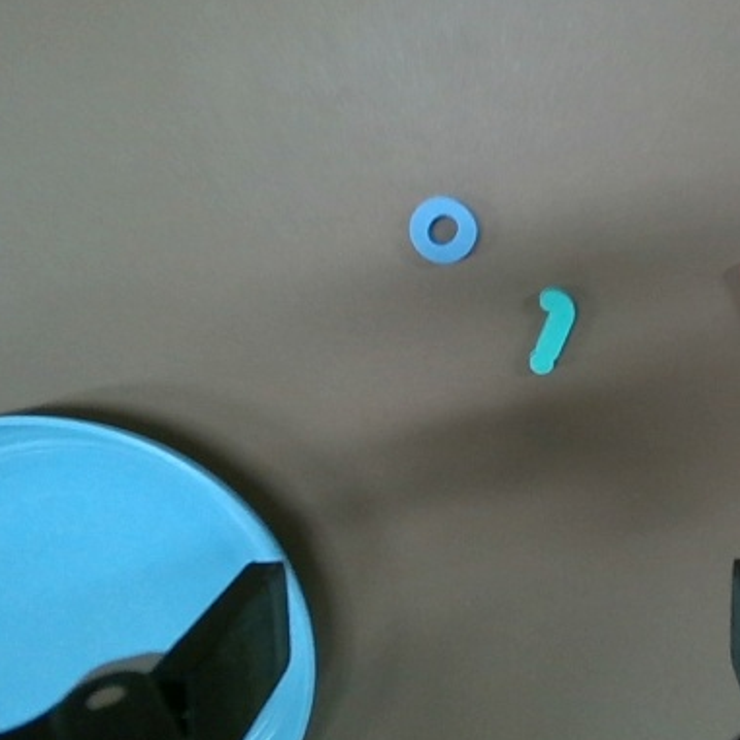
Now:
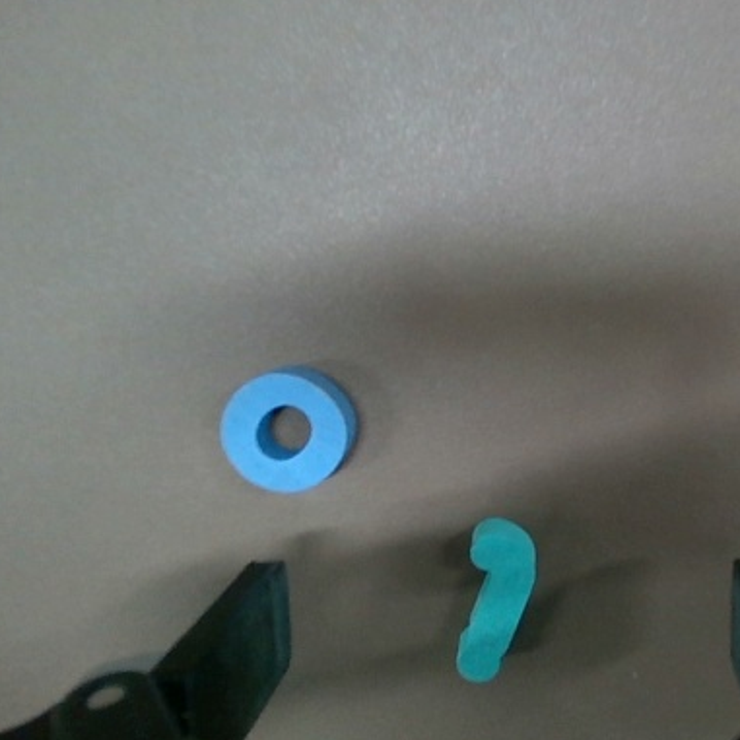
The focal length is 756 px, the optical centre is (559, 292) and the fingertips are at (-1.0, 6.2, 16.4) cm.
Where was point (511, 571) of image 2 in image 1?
[561, 314]
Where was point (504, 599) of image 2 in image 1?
[556, 328]
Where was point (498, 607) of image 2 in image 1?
[553, 333]
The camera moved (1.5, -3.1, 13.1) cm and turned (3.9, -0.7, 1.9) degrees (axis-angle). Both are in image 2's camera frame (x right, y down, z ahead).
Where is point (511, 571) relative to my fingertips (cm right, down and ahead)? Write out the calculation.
Same point in image 1: (561, 314)
Lens distortion: small
Corrected for the turn = (561, 314) rotated by (-3.9, 0.7, -1.9) degrees = (572, 365)
Parallax in y = 365 − 571 = -206 px
Pixels from centre = 365 − 292 = 73 px
Depth = (focal length × move down − pixels from centre × move ahead) / parallax = (756 × (-3.1) − 73 × 13.1) / (-206) = (-2343.6 − 956.3) / (-206) = -3299.9 / (-206) = 16.0 cm
Right of the camera = (x − centre x) × depth / focal length = (511 − 559) × 16.0 / 756 = -1.0 cm
Down from the camera = (y − centre y) × depth / focal length = (571 − 292) × 16.0 / 756 = 5.9 cm
Offset = (right, down, depth) − fingertips = (-1.0, 5.9, 16.0) − (-1.0, 6.2, 16.4) = (0.0, -0.3, -0.4) cm
Between the fingers? yes
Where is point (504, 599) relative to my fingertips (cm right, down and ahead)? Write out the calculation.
Same point in image 1: (556, 328)
Lens distortion: small
Corrected for the turn = (556, 328) rotated by (-3.9, 0.7, -1.9) degrees = (567, 380)
Parallax in y = 380 − 599 = -219 px
Pixels from centre = 380 − 292 = 88 px
Depth = (focal length × move down − pixels from centre × move ahead) / parallax = (756 × (-3.1) − 88 × 13.1) / (-219) = (-2343.6 − 1152.8) / (-219) = -3496.4 / (-219) = 16.0 cm
Right of the camera = (x − centre x) × depth / focal length = (504 − 559) × 16.0 / 756 = -1.2 cm
Down from the camera = (y − centre y) × depth / focal length = (599 − 292) × 16.0 / 756 = 6.5 cm
Offset = (right, down, depth) − fingertips = (-1.2, 6.5, 16.0) − (-1.0, 6.2, 16.4) = (-0.2, 0.3, -0.4) cm
Between the fingers? yes
